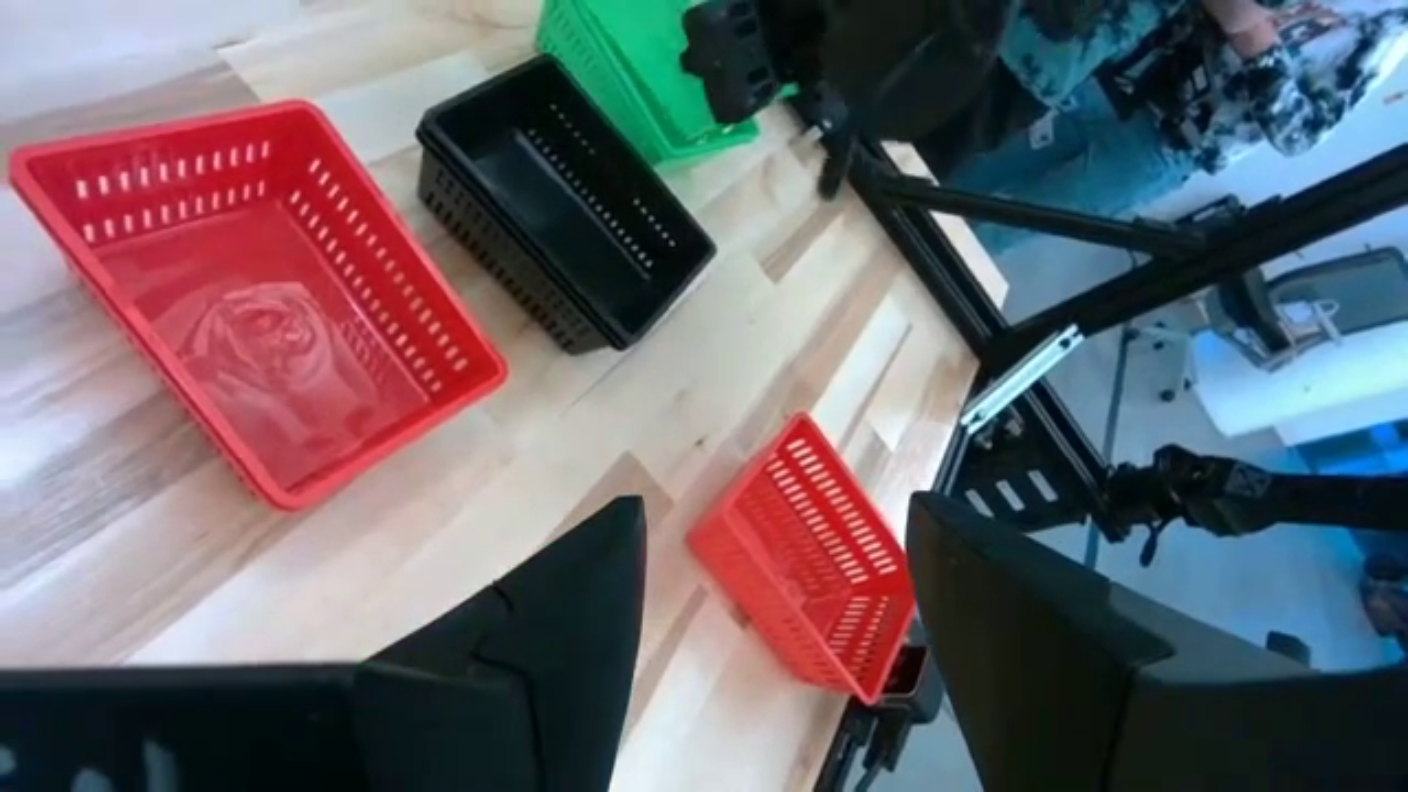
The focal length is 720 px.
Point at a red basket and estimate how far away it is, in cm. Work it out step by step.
Pixel: (216, 216)
Edges: (142, 351), (373, 182)
Span in pixels = √((373 - 142)² + (351 - 182)²) = 286 px
Actual span ≈ 12.0 cm
Distance from the camera = focal length · actual span / span in pixels = 720 · 12.0 / 286 = 30.2 cm
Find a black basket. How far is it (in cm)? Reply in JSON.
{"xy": [544, 194], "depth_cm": 46.0}
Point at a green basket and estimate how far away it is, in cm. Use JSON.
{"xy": [652, 117], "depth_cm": 48.4}
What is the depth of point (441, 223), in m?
0.41
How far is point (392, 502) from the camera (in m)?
0.34
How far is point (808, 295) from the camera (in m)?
0.63
